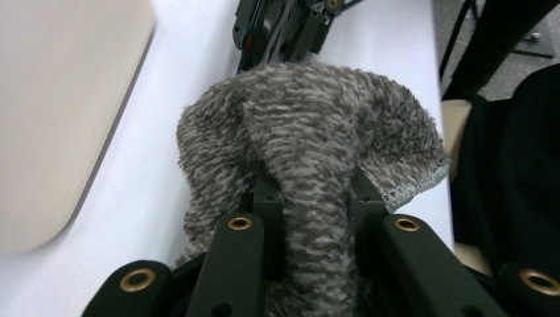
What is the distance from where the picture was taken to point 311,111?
0.091 meters

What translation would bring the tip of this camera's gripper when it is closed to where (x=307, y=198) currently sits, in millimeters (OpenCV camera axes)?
(-2, 4, -34)

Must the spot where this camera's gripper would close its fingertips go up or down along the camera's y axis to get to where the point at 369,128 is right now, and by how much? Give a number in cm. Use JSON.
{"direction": "up", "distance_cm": 1.9}

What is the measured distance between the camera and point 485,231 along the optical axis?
295 mm

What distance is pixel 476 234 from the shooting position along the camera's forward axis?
0.304 meters

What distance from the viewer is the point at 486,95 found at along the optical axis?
105.2 cm

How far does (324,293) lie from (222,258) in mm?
30

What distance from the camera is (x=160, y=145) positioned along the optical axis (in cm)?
23.9

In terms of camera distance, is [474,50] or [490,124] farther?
[474,50]

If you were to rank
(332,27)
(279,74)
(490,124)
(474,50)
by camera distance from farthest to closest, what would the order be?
(474,50)
(490,124)
(332,27)
(279,74)

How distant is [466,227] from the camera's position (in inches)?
12.33

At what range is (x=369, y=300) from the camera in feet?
0.249

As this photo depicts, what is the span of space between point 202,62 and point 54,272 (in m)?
0.205

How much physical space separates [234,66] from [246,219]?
8.84 inches

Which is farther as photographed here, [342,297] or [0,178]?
[0,178]

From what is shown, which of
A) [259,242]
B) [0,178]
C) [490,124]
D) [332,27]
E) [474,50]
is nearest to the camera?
[259,242]

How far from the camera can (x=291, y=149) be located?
0.087 metres

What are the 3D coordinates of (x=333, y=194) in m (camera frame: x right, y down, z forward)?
(0.015, 0.010, 0.081)

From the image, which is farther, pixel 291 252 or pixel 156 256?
pixel 156 256

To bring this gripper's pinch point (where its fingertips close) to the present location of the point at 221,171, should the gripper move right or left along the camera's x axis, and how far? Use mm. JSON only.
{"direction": "left", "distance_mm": 33}

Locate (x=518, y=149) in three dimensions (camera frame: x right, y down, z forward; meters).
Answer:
(0.261, -0.010, 0.311)

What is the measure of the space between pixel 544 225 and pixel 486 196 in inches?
2.05

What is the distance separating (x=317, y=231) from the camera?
7.6 centimetres

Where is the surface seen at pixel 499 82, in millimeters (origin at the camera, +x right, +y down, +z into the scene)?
(828, -287, 1071)

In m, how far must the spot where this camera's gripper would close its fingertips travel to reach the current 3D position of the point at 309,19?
0.135

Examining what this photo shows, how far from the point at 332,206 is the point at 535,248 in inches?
11.96

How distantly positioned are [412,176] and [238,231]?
0.088 metres
